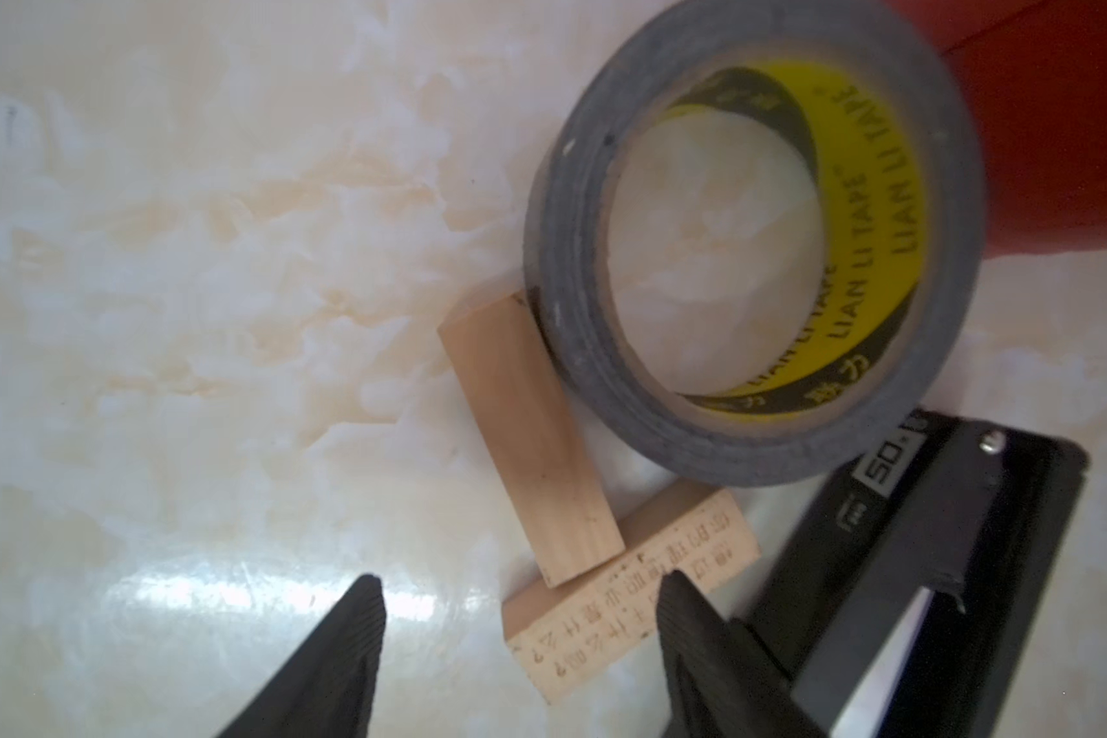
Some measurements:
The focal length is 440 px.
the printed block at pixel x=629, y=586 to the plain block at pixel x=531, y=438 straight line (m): 0.050
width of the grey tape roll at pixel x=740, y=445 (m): 0.103
